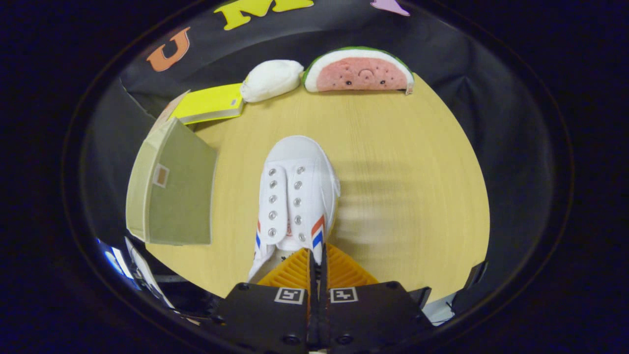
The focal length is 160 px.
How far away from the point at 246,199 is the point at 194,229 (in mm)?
122

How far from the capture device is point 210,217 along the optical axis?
0.246 metres

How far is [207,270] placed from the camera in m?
0.195

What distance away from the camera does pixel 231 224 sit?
243mm

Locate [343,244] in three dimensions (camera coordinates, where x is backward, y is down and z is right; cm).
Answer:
(-20.2, 10.1, 3.4)

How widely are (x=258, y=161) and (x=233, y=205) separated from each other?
4.17 inches

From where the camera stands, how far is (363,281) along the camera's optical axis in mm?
73

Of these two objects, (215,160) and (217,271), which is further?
(215,160)

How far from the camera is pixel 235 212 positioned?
0.253 m

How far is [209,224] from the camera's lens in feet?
0.778

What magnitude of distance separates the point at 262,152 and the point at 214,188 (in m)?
0.135

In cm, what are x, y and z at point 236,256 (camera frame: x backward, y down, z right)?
(-21.3, 14.9, -14.2)

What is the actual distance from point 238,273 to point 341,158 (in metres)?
0.291

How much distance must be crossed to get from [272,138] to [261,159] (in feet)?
0.176

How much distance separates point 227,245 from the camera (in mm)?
224

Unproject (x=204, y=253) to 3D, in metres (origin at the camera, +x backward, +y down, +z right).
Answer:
(-0.213, 0.163, -0.225)

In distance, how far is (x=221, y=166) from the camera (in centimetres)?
29.5

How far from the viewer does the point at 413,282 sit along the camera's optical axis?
0.158 m

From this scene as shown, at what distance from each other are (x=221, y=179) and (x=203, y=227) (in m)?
0.121
